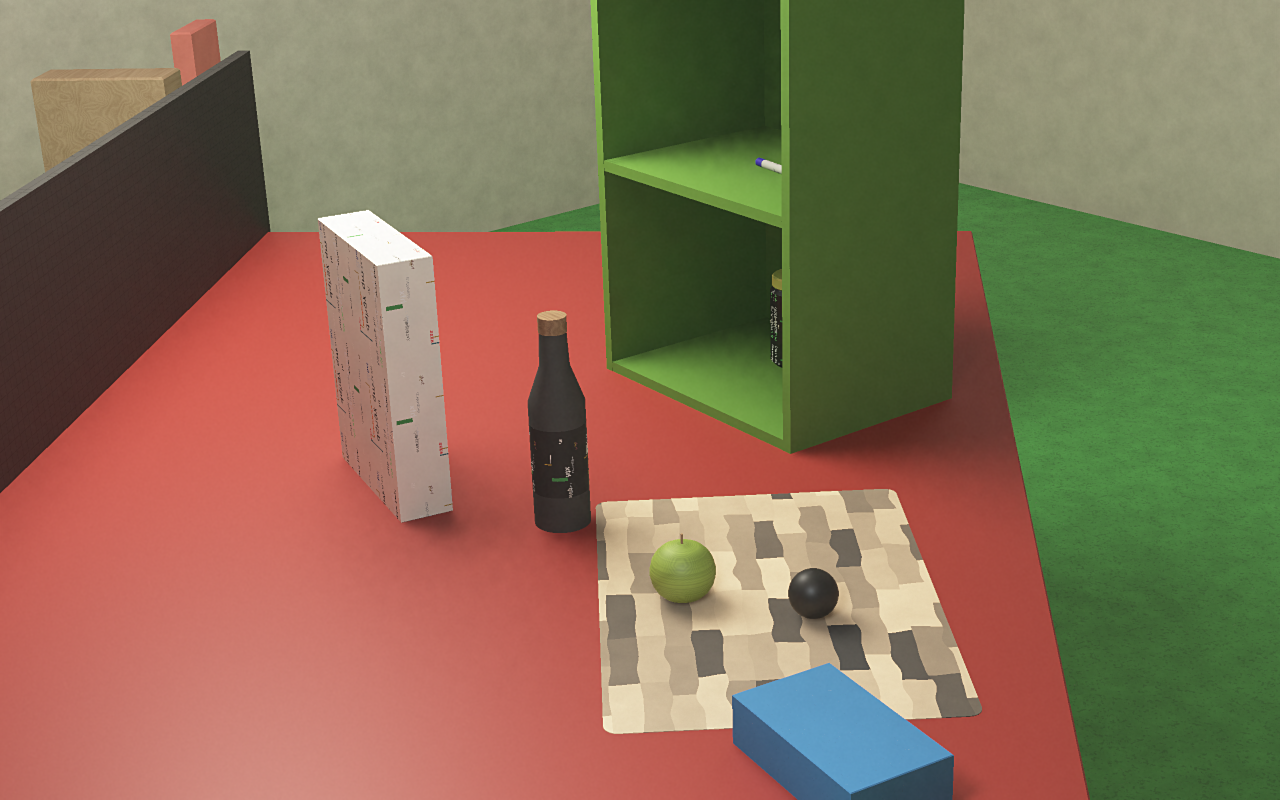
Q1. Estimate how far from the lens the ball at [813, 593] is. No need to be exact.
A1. 1.7 m

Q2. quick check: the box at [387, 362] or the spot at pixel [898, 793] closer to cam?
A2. the spot at pixel [898, 793]

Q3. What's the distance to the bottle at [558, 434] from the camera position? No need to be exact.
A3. 1.9 m

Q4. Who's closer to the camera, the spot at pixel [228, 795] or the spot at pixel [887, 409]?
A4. the spot at pixel [228, 795]

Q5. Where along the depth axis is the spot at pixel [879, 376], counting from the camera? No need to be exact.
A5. 2.1 m

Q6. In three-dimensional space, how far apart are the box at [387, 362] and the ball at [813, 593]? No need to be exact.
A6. 0.5 m

